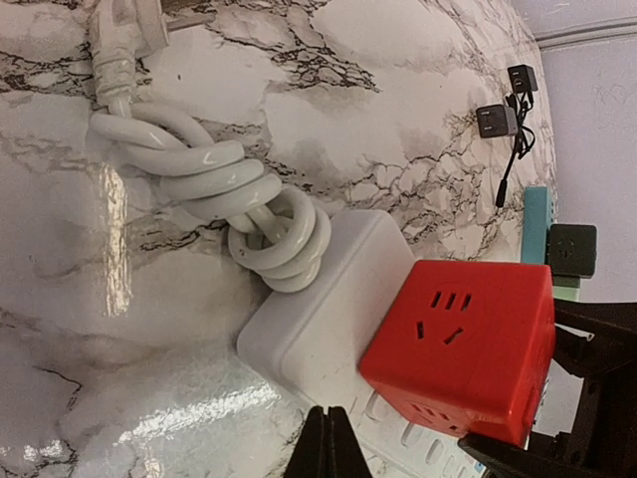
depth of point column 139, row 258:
9.8 centimetres
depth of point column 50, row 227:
7.8 centimetres
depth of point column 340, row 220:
13.5 centimetres
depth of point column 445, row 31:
23.1 centimetres
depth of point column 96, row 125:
8.0 centimetres
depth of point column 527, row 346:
8.8 centimetres
